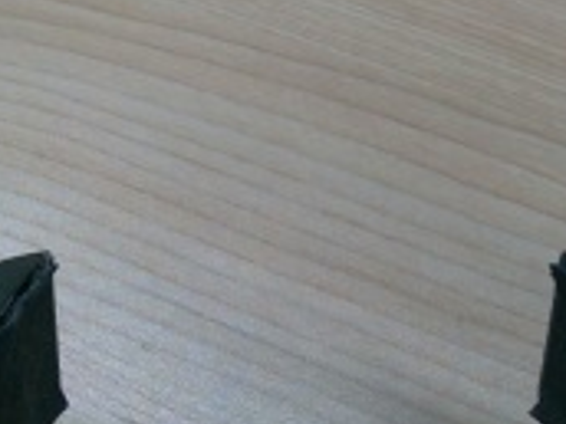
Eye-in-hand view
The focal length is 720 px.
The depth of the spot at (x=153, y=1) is 18.3 centimetres.
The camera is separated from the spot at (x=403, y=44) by 17.5 centimetres.
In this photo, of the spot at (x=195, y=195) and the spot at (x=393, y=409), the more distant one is the spot at (x=195, y=195).
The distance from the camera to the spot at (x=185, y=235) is 14.7 centimetres.
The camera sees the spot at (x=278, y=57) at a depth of 17.3 centimetres.
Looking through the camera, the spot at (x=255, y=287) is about 14.1 centimetres away.
